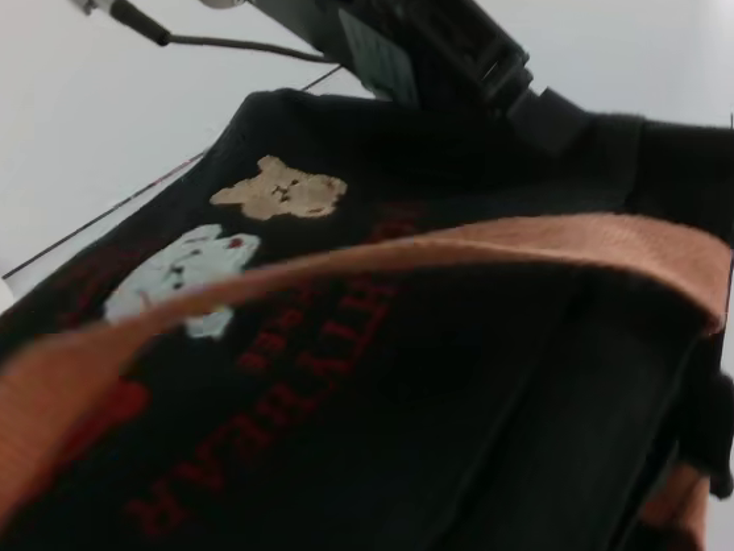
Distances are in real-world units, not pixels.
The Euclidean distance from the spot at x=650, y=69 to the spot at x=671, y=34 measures thirty-seven millimetres.
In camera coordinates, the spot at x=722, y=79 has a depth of five hundred eighty-seven millimetres.
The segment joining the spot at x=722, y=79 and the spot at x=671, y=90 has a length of thirty-seven millimetres.
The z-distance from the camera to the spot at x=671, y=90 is five hundred ninety-two millimetres.
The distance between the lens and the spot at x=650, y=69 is six hundred five millimetres.
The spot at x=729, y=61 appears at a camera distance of five hundred ninety-four millimetres.
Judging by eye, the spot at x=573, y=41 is six hundred thirty-five millimetres from the camera.
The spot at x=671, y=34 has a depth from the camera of six hundred seventeen millimetres.
